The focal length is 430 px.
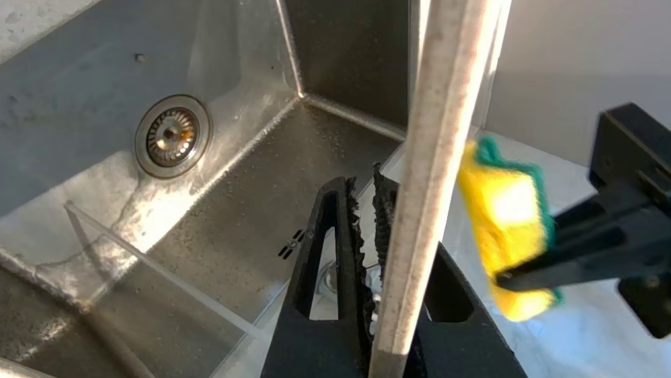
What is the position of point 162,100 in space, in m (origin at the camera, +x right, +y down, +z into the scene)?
(-0.212, -0.108, 0.519)

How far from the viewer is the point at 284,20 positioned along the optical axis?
62.6 centimetres

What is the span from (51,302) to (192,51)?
341 mm

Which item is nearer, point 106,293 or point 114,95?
point 114,95

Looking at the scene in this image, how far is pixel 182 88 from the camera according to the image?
1.757ft

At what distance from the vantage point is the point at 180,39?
0.504 m

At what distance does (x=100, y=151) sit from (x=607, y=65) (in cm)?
67.8

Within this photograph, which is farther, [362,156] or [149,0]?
[362,156]

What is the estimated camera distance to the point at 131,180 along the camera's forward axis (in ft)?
1.733

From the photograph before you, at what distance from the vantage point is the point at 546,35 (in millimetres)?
630

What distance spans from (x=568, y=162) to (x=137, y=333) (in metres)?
0.724

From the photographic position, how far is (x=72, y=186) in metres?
0.466

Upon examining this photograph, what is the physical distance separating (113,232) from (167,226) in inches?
3.11

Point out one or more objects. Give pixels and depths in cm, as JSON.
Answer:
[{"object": "steel sink", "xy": [65, 138], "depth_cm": 43.8}]

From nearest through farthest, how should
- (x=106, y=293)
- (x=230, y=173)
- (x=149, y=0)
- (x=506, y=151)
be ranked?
(x=149, y=0) → (x=106, y=293) → (x=230, y=173) → (x=506, y=151)

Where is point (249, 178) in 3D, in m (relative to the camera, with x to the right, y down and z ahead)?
(-0.133, -0.015, 0.647)

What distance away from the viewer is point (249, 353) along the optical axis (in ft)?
1.667

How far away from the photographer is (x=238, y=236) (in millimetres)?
592
